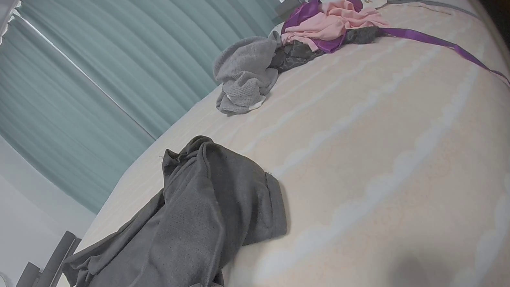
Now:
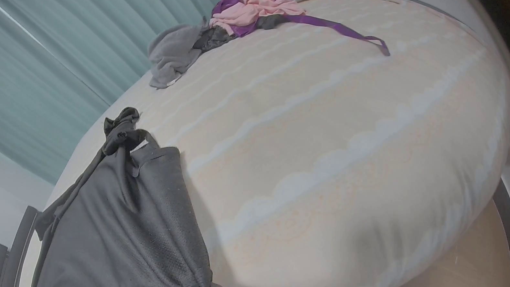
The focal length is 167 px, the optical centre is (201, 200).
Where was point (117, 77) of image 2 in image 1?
[164, 111]
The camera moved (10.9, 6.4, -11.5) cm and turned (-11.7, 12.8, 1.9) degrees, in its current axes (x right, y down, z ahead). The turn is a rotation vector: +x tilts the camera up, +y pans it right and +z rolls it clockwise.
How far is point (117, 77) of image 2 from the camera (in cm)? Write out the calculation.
Same point in image 1: (164, 111)
Lens distortion: too large to triangulate
Depth by eye ≈ 124.8 cm
